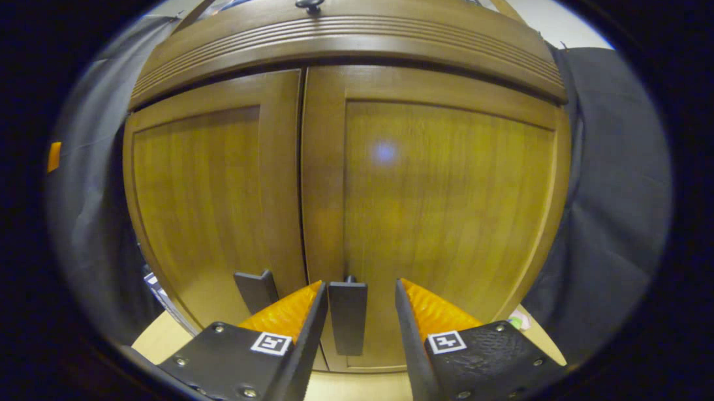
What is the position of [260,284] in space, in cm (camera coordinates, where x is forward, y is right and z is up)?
(14.7, -7.9, -7.9)

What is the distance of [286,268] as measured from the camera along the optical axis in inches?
7.01

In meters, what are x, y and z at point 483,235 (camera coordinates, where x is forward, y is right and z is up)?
(0.156, 0.110, -0.035)

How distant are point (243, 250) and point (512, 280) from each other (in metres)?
0.293

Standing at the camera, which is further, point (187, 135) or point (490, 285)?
point (490, 285)

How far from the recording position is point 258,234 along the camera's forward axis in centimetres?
16.8

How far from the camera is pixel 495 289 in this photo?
0.180 meters

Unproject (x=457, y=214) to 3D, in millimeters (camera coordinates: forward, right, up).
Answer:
(150, 79, -13)

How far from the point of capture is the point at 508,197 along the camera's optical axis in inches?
5.69

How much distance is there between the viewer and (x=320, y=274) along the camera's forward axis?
17.1 centimetres

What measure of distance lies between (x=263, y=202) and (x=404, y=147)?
0.392 feet

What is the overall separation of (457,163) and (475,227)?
0.212 feet

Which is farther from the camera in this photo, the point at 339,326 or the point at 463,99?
the point at 339,326

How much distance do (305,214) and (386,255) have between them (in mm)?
73

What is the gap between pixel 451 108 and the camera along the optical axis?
0.125 m

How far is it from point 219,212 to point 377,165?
0.146 meters

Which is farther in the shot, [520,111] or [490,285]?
[490,285]

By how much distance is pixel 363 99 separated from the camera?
0.126 metres

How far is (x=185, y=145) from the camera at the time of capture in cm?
13.7

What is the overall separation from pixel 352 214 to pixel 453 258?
100 millimetres

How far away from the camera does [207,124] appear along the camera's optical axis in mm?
133
